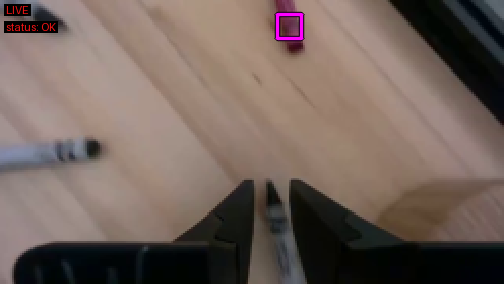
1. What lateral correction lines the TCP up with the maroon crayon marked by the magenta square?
Right by 8 mm
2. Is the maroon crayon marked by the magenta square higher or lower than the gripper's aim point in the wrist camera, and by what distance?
Up by 66 mm
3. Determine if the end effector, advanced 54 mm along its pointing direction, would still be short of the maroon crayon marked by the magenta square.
No
